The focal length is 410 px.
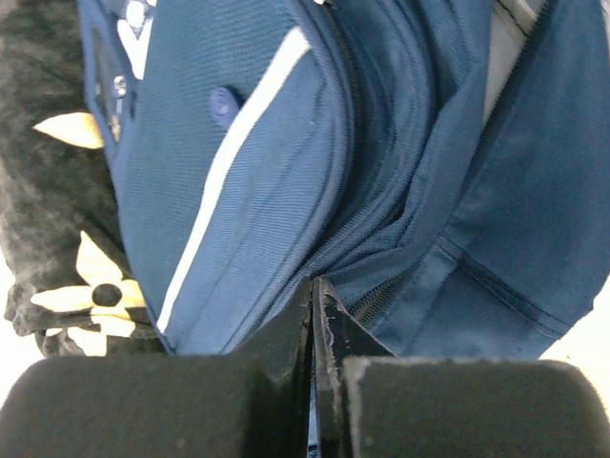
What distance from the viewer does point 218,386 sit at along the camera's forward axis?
0.03 meters

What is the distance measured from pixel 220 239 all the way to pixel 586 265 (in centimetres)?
16.0

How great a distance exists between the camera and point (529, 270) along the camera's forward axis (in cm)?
17.3

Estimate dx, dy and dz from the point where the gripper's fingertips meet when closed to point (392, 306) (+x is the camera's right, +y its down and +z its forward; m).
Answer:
(0.035, 0.014, 0.030)

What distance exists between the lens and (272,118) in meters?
0.16

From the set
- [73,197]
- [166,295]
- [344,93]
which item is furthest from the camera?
[73,197]

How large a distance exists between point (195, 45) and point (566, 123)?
16.0 cm

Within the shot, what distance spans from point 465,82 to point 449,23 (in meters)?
0.02

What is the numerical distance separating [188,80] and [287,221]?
0.309 feet

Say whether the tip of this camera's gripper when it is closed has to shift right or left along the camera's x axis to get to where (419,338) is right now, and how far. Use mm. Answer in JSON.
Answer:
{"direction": "right", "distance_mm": 49}

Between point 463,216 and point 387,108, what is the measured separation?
6.8cm

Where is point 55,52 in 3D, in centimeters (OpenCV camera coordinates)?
(-27.4, -19.3, 45.9)

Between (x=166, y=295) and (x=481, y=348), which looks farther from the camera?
(x=166, y=295)

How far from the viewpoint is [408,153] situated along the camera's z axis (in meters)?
0.14

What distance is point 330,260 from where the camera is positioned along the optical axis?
0.483 feet

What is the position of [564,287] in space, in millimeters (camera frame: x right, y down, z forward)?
(109, 25, 169)

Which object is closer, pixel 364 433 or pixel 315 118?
pixel 364 433

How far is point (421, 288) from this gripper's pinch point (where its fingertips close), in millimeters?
60

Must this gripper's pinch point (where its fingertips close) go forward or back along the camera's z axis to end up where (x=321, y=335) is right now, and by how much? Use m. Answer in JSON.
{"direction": "back", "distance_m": 0.058}

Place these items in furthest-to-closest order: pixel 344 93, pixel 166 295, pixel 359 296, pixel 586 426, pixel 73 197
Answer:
pixel 73 197, pixel 166 295, pixel 359 296, pixel 344 93, pixel 586 426

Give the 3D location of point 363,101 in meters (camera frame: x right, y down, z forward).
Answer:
(0.020, -0.042, 0.137)

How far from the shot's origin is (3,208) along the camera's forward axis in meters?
0.51

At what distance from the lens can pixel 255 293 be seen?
0.17 meters

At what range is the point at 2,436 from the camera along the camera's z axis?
3.1 cm

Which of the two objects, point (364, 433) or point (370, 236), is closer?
point (364, 433)

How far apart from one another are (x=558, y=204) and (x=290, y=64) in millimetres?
122

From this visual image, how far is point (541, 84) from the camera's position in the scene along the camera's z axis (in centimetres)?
16.2
